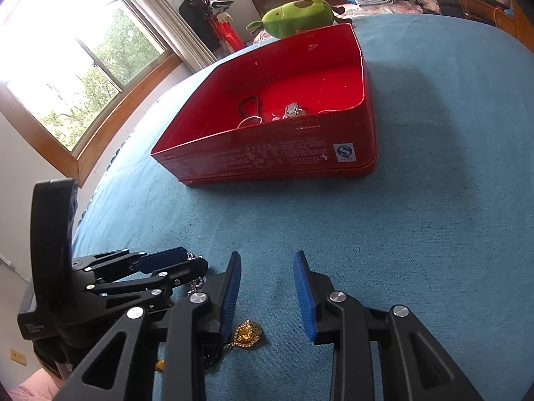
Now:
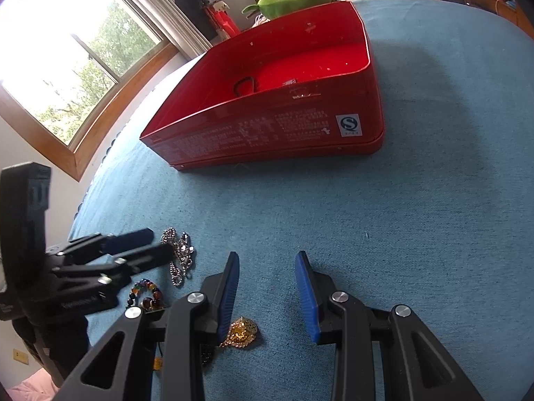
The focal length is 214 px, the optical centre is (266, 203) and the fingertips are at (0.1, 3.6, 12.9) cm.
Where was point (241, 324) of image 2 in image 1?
[247, 326]
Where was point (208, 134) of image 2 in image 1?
[217, 155]
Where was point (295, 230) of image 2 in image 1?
[296, 244]
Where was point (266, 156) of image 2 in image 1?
[271, 177]
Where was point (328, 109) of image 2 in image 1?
[326, 139]
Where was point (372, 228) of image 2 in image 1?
[362, 243]
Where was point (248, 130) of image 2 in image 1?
[254, 154]
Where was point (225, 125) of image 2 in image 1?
[234, 149]
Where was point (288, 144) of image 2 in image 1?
[290, 167]
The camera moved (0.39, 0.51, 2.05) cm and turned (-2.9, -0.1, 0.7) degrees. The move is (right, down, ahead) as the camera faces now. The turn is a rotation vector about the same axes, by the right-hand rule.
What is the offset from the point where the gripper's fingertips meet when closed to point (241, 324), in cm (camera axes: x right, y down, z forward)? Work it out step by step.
Match in image 1: (247, 326)
Lens distortion: too large to triangulate
Depth ≈ 12.4 cm
Right of the camera ≈ -1.7 cm
Down from the camera ≈ 8.0 cm
From the fingertips = (right, down, depth) − fingertips = (-1.7, 8.0, 12.4) − (0.1, 3.6, 12.9) = (-1.8, 4.4, -0.5) cm
Would the fingertips close on that exact spot? no
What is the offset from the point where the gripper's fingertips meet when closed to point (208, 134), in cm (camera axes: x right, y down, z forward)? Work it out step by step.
Match in image 1: (217, 155)
Lens distortion: too large to triangulate
Depth ≈ 17.3 cm
Right of the camera ≈ -5.0 cm
Down from the camera ≈ -5.9 cm
From the fingertips = (right, down, depth) − fingertips = (-5.0, -5.9, 17.3) − (0.1, 3.6, 12.9) = (-5.1, -9.5, 4.4) cm
Would the fingertips close on that exact spot? no
